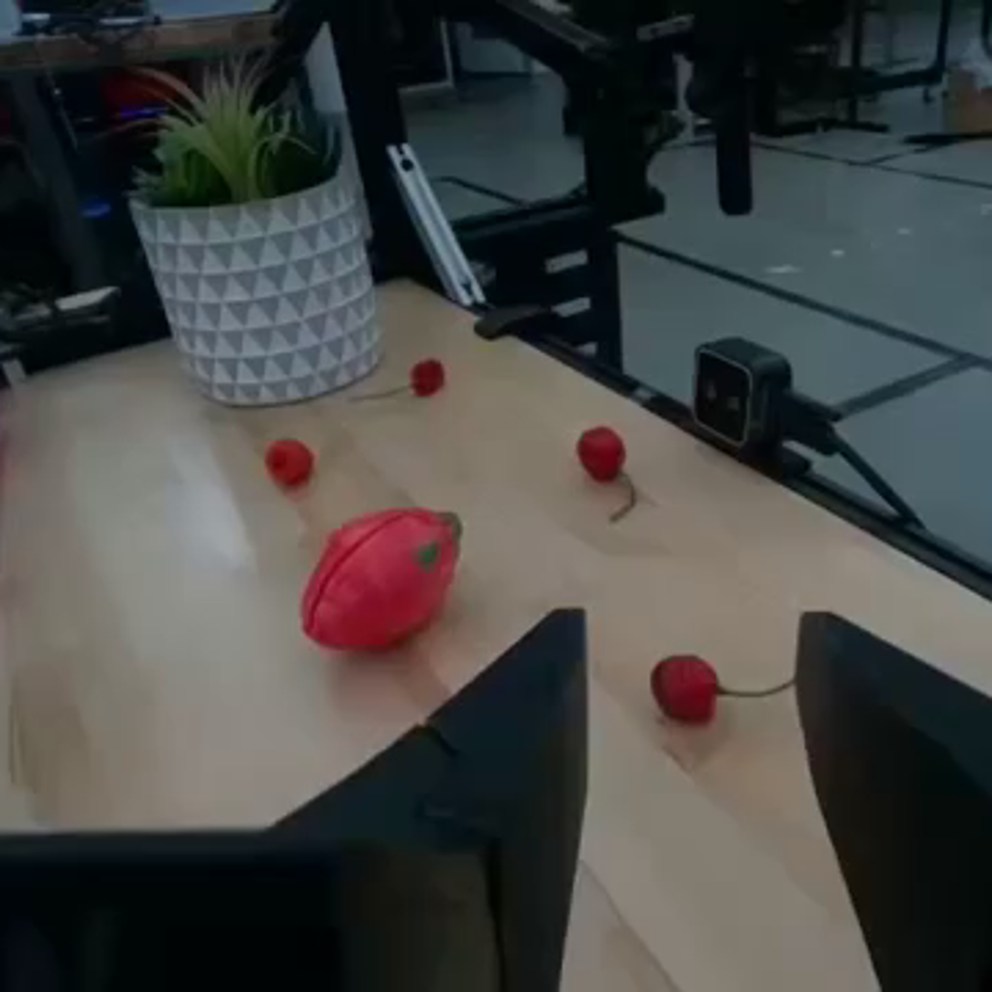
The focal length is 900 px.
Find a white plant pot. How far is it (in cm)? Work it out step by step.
Position in the image: (260, 263)
Edges: (164, 308), (369, 282)
Apparent size = sqrt((369 - 164)^2 + (308 - 282)^2) = 207 px
True size ≈ 12.5 cm
Depth = focal length * true size / apparent size = 900 * 12.5 / 207 = 54.3 cm
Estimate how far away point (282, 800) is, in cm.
29.7
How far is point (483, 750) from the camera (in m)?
0.070
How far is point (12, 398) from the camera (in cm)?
61.9
